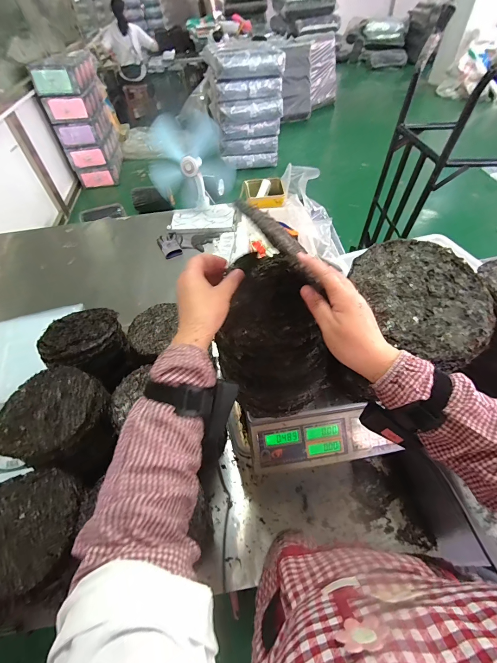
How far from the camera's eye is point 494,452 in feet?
0.96

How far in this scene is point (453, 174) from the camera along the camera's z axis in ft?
3.91

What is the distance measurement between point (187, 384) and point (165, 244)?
1.17 meters

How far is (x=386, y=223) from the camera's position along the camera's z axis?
1564mm

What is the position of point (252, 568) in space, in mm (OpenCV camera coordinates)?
(9, 502, 635)

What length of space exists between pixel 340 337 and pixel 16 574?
2.060ft

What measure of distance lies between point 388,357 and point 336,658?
0.25 meters

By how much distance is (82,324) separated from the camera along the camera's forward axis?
0.80 meters

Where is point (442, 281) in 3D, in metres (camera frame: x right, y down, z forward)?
(0.285, -0.074, 0.441)

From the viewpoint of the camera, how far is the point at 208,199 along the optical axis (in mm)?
1509

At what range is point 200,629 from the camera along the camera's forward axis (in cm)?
22.2

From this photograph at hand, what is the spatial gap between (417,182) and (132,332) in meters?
1.31

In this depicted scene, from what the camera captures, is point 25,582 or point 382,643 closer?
point 382,643

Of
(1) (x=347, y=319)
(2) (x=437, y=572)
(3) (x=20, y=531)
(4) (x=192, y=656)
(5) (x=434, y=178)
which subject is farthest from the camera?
(5) (x=434, y=178)

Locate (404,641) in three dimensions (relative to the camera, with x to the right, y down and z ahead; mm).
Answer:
(113, 224, 217)

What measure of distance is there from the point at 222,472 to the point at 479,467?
0.59 metres

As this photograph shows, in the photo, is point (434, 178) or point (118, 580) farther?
point (434, 178)

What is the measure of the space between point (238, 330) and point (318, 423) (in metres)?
0.29

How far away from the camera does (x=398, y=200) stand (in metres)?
1.42

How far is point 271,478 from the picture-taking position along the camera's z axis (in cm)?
75.0

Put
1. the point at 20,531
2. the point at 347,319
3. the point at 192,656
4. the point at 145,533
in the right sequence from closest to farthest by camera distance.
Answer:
the point at 192,656
the point at 145,533
the point at 347,319
the point at 20,531

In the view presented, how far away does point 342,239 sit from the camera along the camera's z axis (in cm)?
247.0

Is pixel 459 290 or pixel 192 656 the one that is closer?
pixel 192 656
